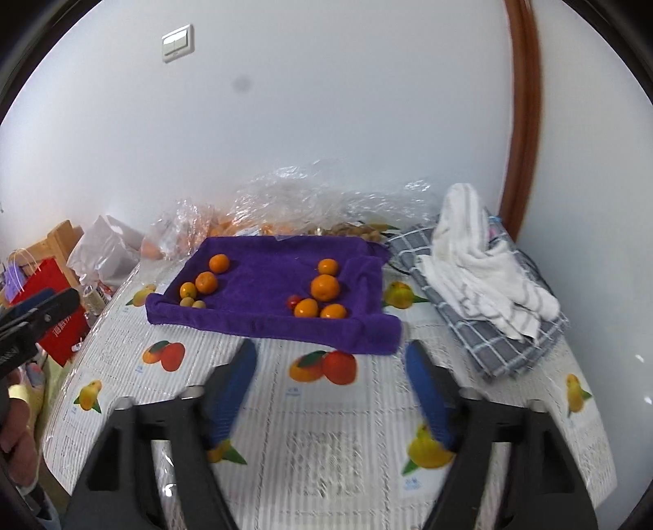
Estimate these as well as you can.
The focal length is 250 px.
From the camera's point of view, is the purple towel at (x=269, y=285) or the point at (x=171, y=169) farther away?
the point at (x=171, y=169)
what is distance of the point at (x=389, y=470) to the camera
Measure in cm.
around 19.3 cm
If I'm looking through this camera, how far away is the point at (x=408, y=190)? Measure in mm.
around 454 mm
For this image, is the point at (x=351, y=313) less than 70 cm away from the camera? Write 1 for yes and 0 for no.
1
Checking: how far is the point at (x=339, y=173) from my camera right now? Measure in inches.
around 17.6 in
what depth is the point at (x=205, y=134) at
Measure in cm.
around 45.9 cm
